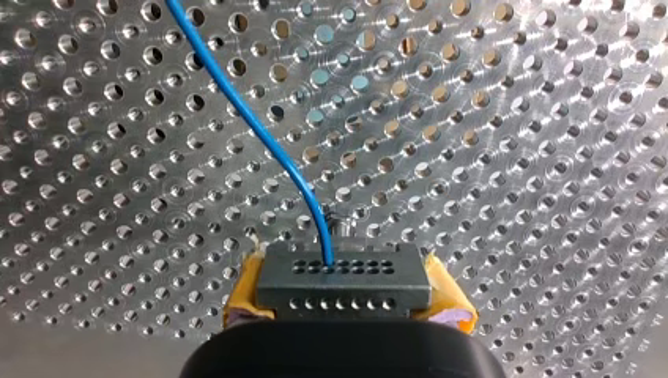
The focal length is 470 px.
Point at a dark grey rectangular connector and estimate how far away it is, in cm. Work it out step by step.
Position in the image: (374, 285)
Opposite edges: (259, 281), (427, 281)
Size in the image = 427 - 259 = 168 px
Physical size ≈ 4.3 cm
Distance from the camera = focal length * physical size / size in the image = 470 * 4.3 / 168 = 12.0 cm
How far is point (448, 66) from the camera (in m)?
0.23
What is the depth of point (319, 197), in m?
0.26
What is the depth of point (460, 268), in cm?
28.0
